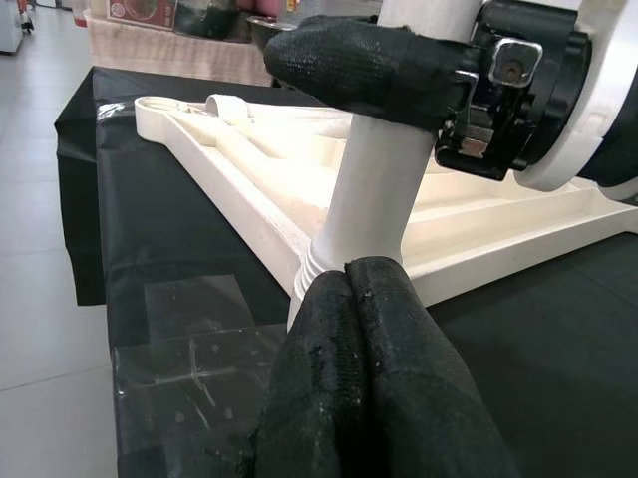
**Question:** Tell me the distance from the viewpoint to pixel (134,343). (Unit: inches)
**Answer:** 7.3 inches

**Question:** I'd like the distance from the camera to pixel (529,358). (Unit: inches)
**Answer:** 9.3 inches

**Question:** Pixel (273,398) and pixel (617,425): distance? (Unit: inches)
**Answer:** 8.8 inches

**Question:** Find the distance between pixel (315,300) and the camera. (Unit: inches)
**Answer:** 3.0 inches

